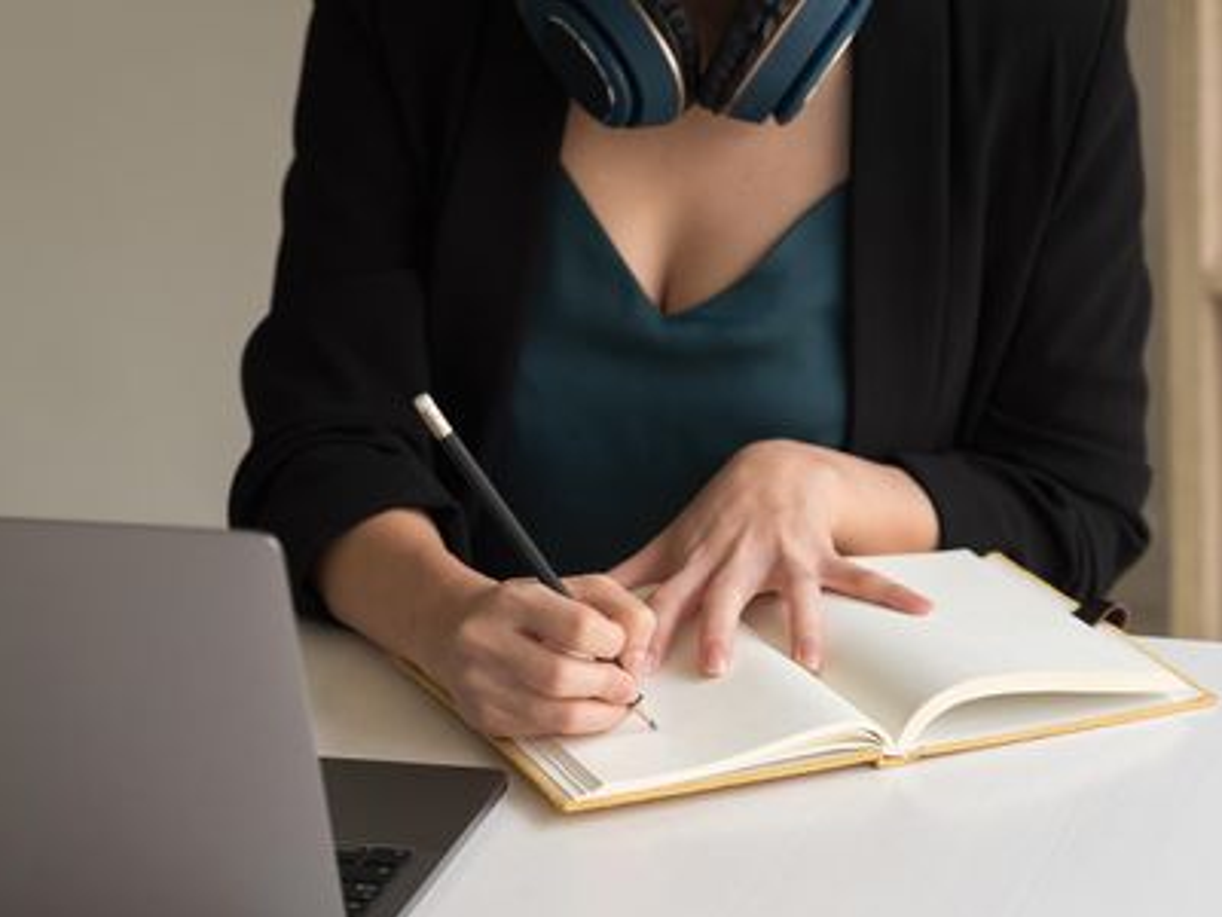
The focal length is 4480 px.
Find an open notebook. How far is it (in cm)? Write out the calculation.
Pixel: (866, 692)
Edge pixels: (511, 759), (1208, 692)
Span in the image = √((1208 - 511)² + (759 - 692)²) = 700 px
Actual span ≈ 28.0 cm
Depth = focal length × actual span / span in the image = 4480 × 28.0 / 700 = 179.2 cm
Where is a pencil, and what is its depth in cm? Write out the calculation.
Pixel: (502, 511)
Edge pixels: (420, 395), (658, 729)
Span in the image = √((658 - 420)² + (729 - 395)²) = 410 px
Actual span ≈ 16.5 cm
Depth = focal length × actual span / span in the image = 4480 × 16.5 / 410 = 180.3 cm
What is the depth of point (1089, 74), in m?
2.081
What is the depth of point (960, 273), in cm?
210.3
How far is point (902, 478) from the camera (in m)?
2.015
